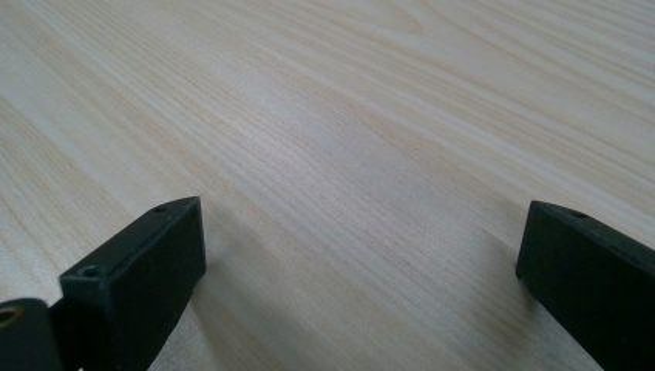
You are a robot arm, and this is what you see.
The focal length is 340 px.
Report the depth value at the point at (263, 59). (Unit: cm) 13.8 cm
Of the point at (400, 221) and the point at (229, 65), is the latter farther from the camera? Yep
If I'm looking through this camera, how far away is the point at (515, 178) (cm)? 11.3 cm
Find the depth of the point at (246, 62). (Unit: cm) 13.7 cm
Which of these two is further from the camera: the point at (119, 124), the point at (203, 17)? The point at (203, 17)
